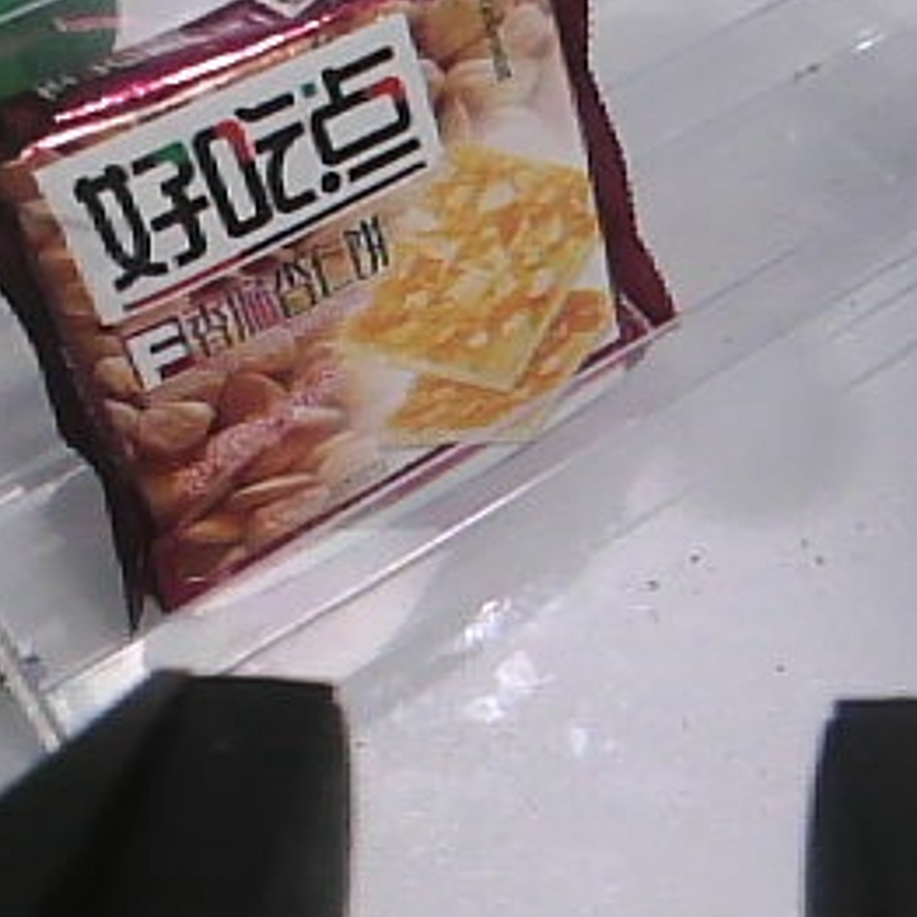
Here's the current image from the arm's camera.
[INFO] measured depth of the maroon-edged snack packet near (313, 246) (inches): 13.9
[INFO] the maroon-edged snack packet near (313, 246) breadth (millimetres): 135
